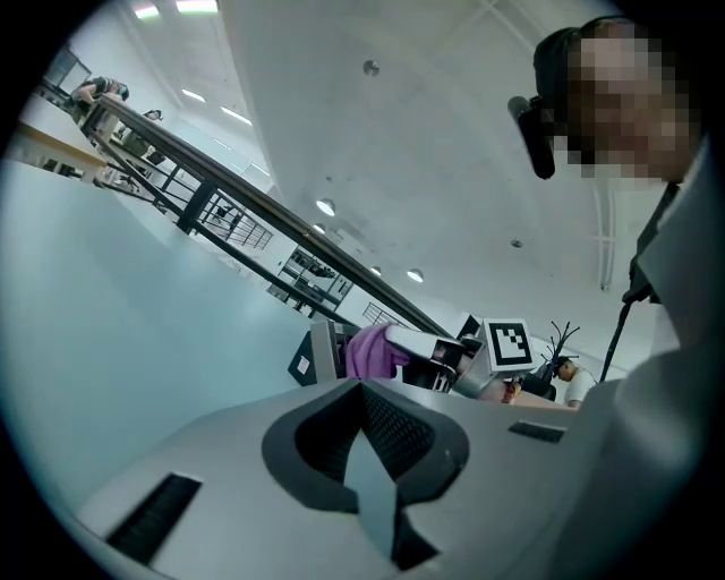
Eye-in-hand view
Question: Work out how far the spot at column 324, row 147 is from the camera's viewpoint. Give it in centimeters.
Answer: 318 centimetres

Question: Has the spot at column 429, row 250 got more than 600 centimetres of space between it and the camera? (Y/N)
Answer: N

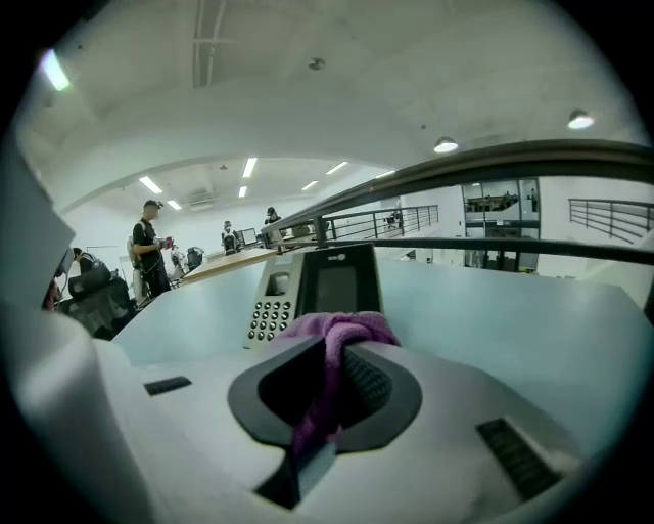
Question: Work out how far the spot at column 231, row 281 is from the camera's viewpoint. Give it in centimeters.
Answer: 52 centimetres

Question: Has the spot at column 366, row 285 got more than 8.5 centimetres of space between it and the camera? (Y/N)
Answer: Y

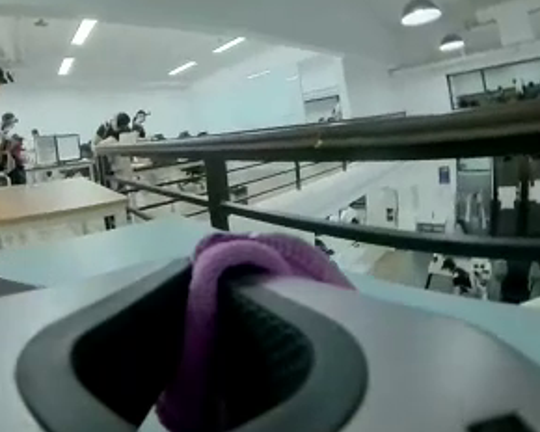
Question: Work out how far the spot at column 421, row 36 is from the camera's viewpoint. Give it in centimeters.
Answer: 481 centimetres

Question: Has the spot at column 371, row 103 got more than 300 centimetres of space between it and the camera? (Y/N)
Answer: Y

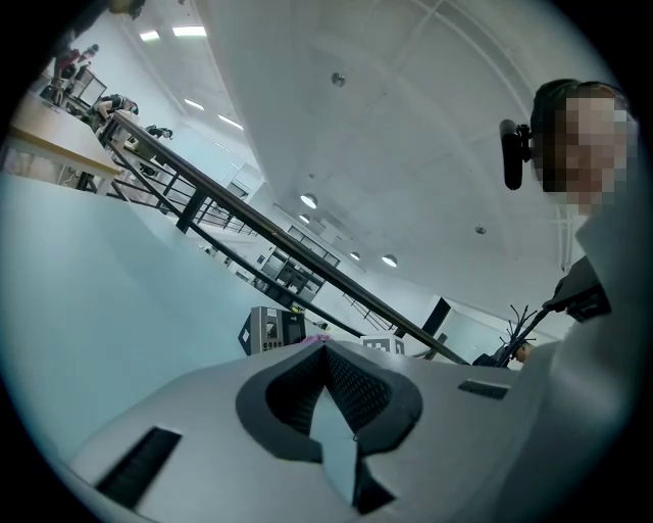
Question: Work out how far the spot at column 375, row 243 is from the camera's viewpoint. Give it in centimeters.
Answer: 549 centimetres

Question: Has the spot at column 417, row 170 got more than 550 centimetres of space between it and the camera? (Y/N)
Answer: N

